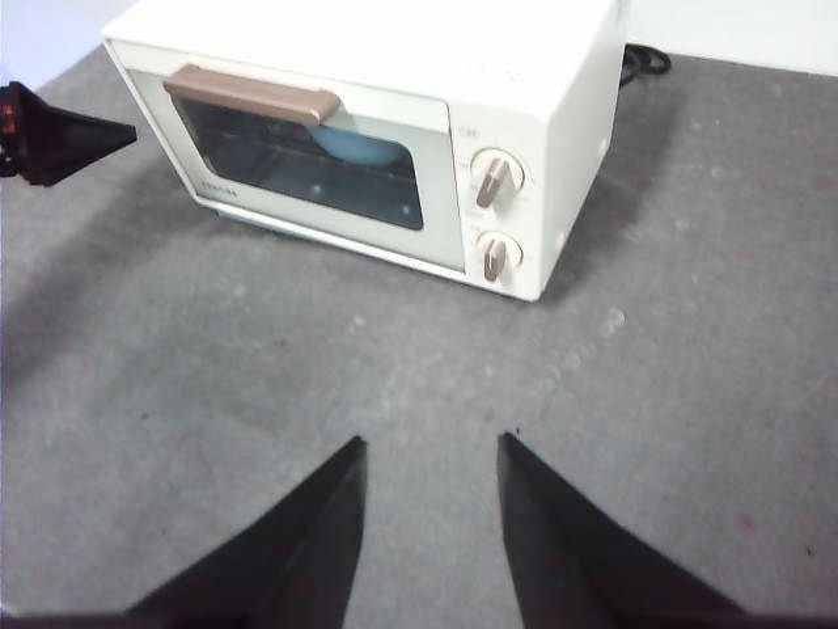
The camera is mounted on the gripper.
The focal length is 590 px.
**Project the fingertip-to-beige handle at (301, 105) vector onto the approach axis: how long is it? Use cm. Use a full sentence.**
Moving straight along its axis, the tool tip reaches the level of the beige handle after 30.8cm.

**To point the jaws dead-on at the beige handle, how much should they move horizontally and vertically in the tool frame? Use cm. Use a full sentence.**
The gripper is lined up with the beige handle once it moves 8.4cm left and 5.8cm up.

